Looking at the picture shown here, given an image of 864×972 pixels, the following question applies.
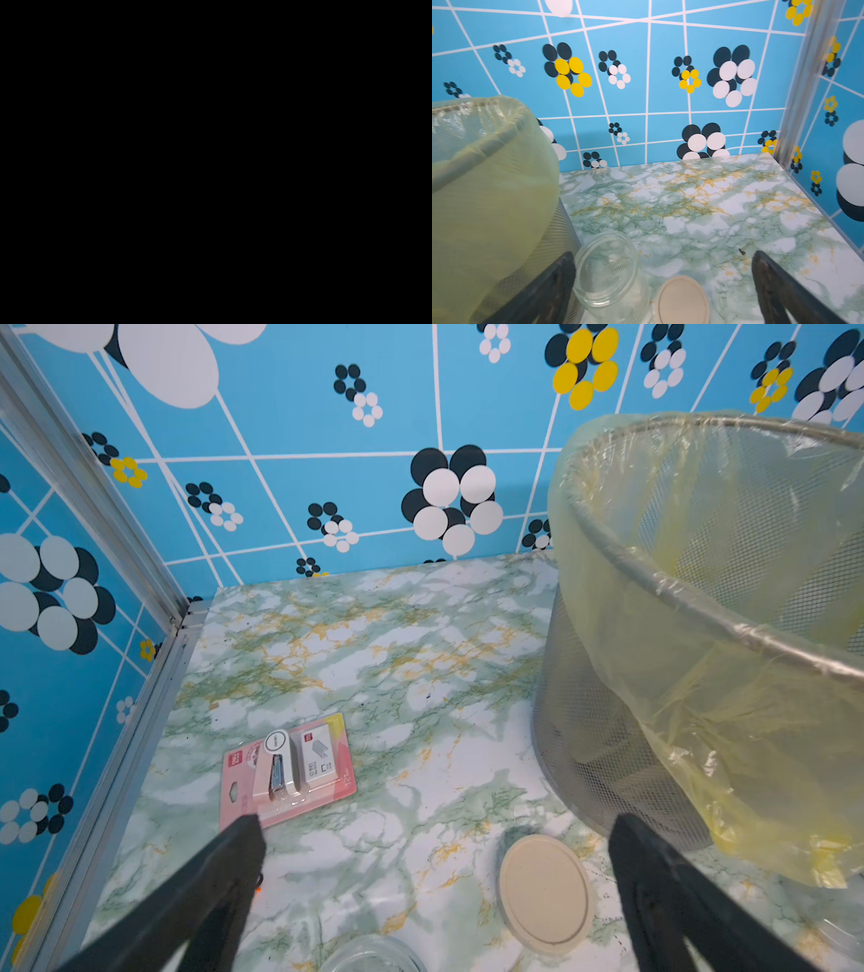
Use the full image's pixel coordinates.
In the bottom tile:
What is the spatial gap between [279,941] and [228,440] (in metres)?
0.518

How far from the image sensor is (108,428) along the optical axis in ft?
1.375

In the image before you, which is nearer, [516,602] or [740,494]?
[740,494]

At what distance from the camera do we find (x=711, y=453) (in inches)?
11.85

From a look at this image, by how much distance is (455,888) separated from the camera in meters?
0.339

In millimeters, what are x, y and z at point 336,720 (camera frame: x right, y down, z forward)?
(-115, 80, 440)

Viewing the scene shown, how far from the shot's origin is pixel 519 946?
1.028 feet

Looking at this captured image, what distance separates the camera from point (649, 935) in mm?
82

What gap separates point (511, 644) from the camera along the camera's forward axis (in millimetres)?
514

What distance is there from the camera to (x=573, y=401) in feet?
1.575

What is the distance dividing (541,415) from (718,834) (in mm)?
488

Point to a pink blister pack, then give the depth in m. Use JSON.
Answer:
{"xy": [286, 767], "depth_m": 0.371}

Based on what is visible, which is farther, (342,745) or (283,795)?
(342,745)

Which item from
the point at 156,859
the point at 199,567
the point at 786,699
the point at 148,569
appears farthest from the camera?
the point at 199,567

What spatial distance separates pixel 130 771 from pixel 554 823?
1.607 ft

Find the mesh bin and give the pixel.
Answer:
(623, 773)

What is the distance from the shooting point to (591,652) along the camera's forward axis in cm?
22.8

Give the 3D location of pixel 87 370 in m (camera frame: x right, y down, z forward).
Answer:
(-0.380, -0.285, 0.380)

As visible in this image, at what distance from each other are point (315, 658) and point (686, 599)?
436 mm
